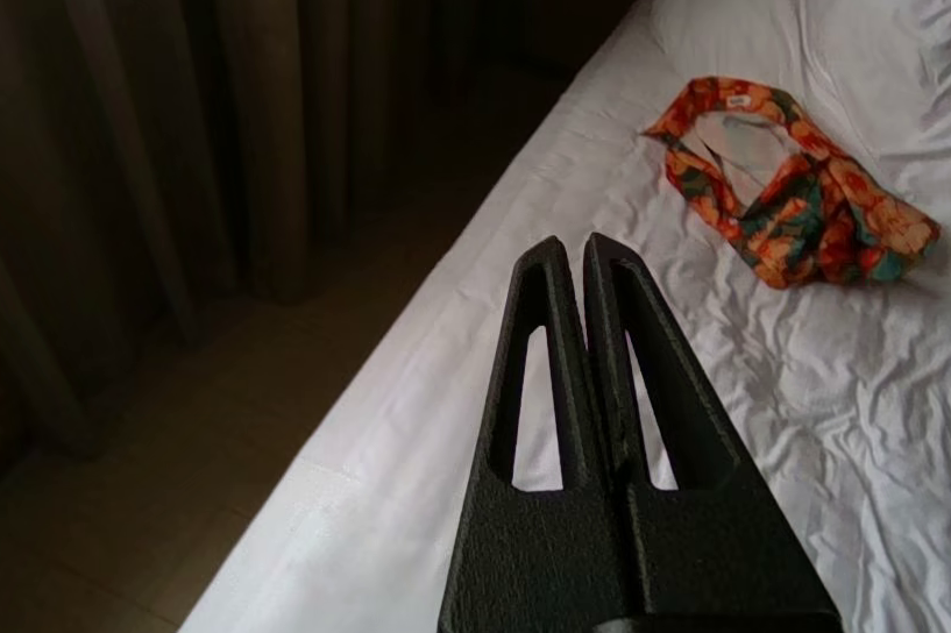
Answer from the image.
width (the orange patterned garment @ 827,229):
21 centimetres
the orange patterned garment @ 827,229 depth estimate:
104 centimetres
